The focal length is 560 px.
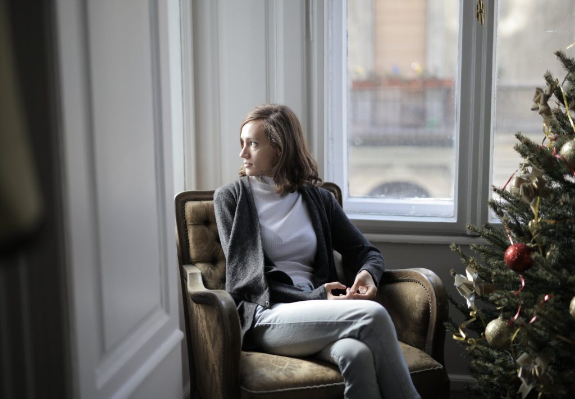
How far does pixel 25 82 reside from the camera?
0.60 meters

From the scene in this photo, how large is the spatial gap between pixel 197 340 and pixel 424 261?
44.7 inches

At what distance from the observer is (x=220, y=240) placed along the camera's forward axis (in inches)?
77.9

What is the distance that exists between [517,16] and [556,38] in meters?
0.18

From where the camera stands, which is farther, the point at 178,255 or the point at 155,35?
the point at 178,255

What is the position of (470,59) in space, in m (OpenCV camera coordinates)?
(0.76, -0.58, 2.30)

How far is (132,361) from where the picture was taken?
913mm

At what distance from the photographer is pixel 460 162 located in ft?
7.78

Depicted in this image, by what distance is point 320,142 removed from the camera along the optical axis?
8.07 feet

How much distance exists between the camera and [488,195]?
7.77ft

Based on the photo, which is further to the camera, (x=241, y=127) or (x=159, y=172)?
(x=241, y=127)

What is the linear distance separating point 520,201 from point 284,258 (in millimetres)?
771

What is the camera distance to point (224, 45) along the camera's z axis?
2439mm

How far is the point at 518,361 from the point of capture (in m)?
1.40

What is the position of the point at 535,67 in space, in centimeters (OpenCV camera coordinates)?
(103, -55, 231)

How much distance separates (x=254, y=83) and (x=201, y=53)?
262 mm

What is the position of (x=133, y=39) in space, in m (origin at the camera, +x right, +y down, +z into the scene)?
(-0.25, -0.26, 0.90)

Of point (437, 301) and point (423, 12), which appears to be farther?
point (423, 12)

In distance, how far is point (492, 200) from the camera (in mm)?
1648

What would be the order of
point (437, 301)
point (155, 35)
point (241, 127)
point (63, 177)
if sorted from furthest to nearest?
point (241, 127)
point (437, 301)
point (155, 35)
point (63, 177)

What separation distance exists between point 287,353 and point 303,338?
0.08 metres

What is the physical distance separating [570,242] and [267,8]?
5.18 ft

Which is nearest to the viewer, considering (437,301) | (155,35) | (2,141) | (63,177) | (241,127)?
(2,141)
